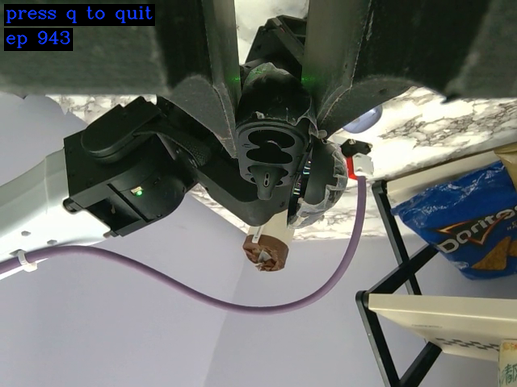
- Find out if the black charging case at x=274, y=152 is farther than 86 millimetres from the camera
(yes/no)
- Yes.
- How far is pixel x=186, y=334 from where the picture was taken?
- 864 millimetres.
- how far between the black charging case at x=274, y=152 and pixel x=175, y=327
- 852 millimetres.
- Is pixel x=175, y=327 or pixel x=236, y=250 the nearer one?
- Pixel x=175, y=327.
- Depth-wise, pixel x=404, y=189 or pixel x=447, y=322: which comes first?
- Pixel x=447, y=322.
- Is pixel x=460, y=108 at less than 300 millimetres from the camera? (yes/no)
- No.
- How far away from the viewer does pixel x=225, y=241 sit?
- 1011 millimetres.
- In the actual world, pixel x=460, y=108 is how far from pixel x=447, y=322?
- 279 millimetres.
